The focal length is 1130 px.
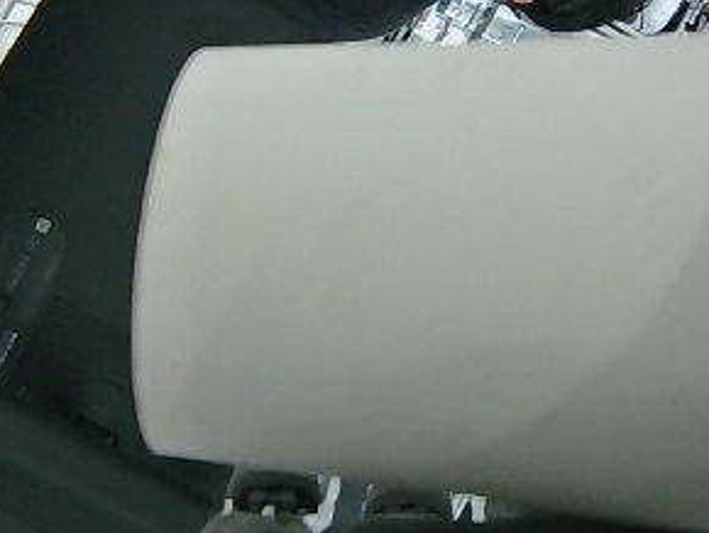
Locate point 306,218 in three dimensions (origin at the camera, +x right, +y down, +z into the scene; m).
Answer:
(-0.005, -0.005, 0.123)

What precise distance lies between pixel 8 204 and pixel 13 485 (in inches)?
6.31

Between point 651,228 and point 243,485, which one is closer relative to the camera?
point 651,228

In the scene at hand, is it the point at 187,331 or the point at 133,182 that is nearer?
the point at 187,331

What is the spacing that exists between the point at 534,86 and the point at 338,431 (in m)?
0.044

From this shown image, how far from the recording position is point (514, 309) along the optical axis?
0.115 m

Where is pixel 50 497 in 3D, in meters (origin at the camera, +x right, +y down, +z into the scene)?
(-0.171, 0.130, 0.661)

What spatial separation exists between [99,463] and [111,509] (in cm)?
2.4

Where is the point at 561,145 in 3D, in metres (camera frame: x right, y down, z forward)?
(0.021, -0.013, 0.116)

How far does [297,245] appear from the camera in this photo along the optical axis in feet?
0.405

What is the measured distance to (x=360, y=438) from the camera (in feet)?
0.422

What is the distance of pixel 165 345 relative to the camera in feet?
0.433

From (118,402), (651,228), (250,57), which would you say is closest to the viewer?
(651,228)

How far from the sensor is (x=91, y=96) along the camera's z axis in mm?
668

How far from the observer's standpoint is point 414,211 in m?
0.119

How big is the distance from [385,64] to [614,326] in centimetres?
4.0

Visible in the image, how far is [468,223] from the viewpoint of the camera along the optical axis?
0.117m

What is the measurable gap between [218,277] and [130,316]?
0.546 metres

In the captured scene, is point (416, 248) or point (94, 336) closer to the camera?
point (416, 248)

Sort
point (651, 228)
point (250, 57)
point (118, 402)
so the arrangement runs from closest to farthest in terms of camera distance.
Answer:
point (651, 228), point (250, 57), point (118, 402)

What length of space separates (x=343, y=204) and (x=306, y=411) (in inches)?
0.96

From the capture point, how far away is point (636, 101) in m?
0.116

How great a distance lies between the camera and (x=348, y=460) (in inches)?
5.24
